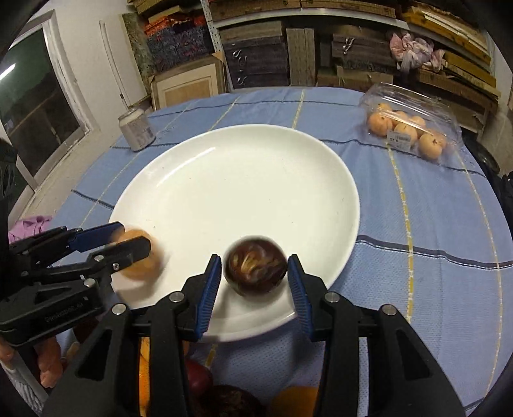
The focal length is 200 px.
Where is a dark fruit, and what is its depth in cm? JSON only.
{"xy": [255, 264], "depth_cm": 12.1}
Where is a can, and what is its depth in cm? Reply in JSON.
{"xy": [134, 125], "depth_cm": 32.8}
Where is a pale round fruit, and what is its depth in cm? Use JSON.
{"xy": [380, 123], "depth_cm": 23.7}
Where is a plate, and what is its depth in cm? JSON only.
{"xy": [228, 184], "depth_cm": 22.6}
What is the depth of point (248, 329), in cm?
10.0
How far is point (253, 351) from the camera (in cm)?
11.9
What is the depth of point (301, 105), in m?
0.358
